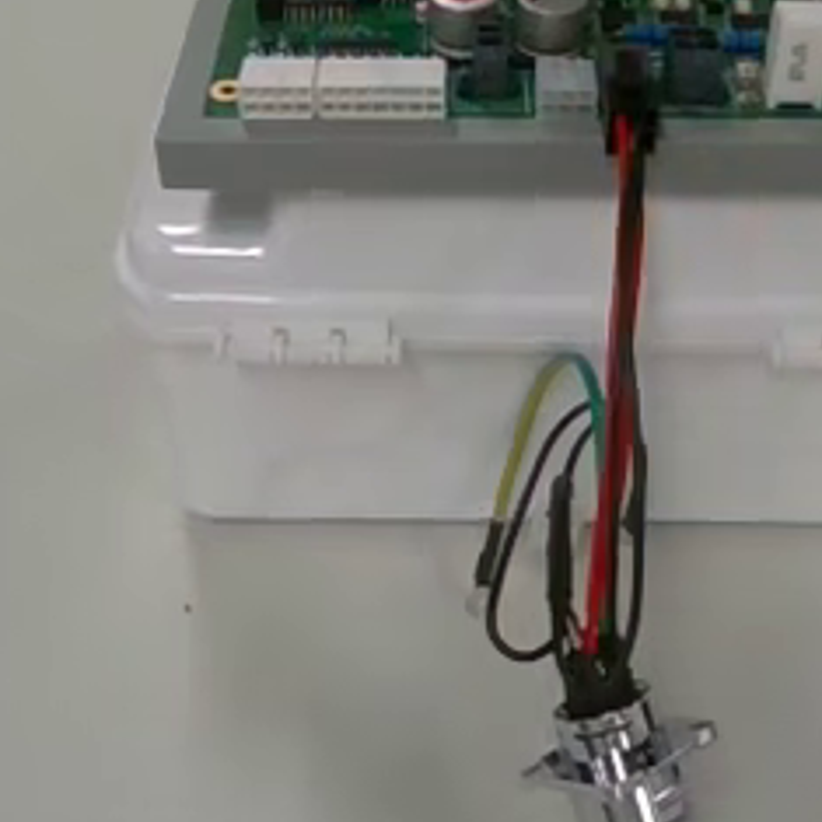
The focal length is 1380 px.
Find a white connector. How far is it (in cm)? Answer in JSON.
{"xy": [337, 85], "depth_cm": 34.0}
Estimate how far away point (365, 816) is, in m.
0.345
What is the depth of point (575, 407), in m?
0.379
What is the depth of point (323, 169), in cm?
34.0
